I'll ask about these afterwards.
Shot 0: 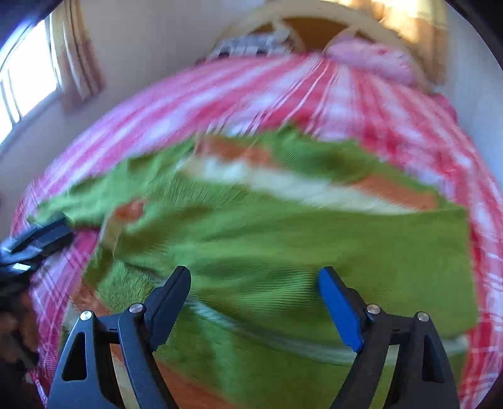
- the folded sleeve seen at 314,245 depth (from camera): 0.139m
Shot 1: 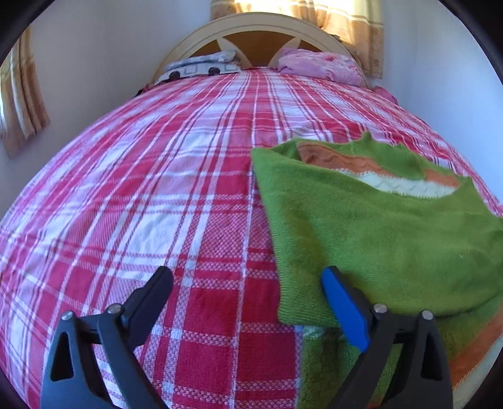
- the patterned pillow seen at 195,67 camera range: 0.987m
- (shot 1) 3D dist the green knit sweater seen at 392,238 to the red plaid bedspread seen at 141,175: 0.264m
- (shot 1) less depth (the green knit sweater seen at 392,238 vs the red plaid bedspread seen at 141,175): the green knit sweater
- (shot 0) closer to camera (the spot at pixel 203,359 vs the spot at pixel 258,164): the spot at pixel 203,359
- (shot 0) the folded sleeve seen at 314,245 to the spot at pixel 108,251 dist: 0.198m
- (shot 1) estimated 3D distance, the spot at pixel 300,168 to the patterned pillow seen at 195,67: 1.314m
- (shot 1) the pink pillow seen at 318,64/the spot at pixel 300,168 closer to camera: the spot at pixel 300,168
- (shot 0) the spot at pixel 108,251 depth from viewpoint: 0.155m
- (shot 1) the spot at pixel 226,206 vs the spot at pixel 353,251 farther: the spot at pixel 226,206
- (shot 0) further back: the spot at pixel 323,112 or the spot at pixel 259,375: the spot at pixel 323,112
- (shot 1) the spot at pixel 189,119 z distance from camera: 0.340m
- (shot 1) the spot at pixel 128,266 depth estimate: 0.122m
